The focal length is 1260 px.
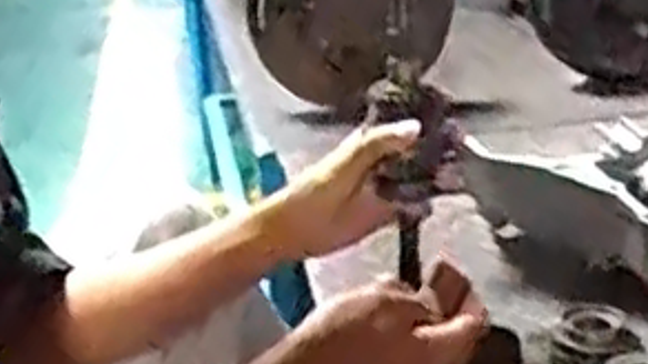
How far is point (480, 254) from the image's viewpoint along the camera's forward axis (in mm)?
1184

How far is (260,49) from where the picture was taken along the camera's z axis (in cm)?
169.0

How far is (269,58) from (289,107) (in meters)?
0.076

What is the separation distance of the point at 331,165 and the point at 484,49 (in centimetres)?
93.4

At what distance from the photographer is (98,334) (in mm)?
941

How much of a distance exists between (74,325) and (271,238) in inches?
6.44

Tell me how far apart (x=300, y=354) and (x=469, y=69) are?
1.199 m

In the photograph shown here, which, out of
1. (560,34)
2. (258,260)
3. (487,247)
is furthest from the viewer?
(560,34)

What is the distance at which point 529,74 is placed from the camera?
6.121ft

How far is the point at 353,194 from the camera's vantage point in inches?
38.83

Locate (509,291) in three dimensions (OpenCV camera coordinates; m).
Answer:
(0.166, 0.098, 1.131)

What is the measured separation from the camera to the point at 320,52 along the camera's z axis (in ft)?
5.363

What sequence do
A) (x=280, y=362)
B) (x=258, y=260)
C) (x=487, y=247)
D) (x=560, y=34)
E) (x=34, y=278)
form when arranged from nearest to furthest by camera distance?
(x=280, y=362) < (x=34, y=278) < (x=258, y=260) < (x=487, y=247) < (x=560, y=34)

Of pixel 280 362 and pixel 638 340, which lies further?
pixel 638 340

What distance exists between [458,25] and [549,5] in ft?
0.625

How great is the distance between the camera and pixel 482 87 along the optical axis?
1.864 metres

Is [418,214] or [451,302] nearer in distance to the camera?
[451,302]

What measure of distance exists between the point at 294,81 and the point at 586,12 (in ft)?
1.319

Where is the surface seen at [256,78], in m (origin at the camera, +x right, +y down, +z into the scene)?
(-0.092, -0.140, 1.719)

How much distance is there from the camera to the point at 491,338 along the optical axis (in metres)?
0.950

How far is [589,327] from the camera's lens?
3.278ft

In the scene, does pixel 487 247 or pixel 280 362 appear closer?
pixel 280 362

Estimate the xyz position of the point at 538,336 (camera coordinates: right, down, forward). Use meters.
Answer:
(0.172, 0.124, 1.013)
